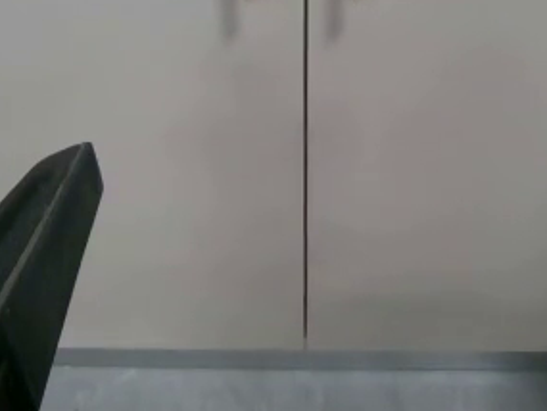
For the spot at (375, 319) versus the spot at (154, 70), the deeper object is the spot at (375, 319).
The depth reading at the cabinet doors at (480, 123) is 54cm.
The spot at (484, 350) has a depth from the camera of 75cm.
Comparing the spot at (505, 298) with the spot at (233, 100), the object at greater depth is the spot at (505, 298).
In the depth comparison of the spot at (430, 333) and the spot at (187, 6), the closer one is the spot at (187, 6).
